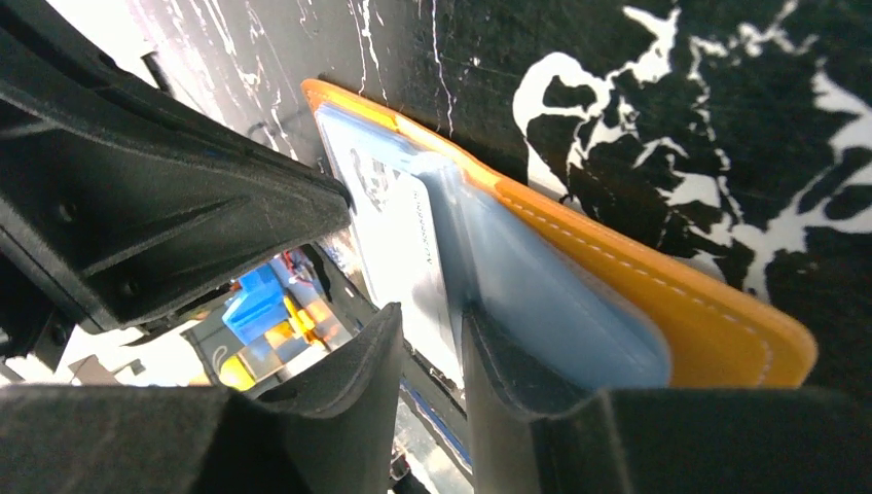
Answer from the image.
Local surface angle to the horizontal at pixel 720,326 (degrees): 4
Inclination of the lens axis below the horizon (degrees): 22
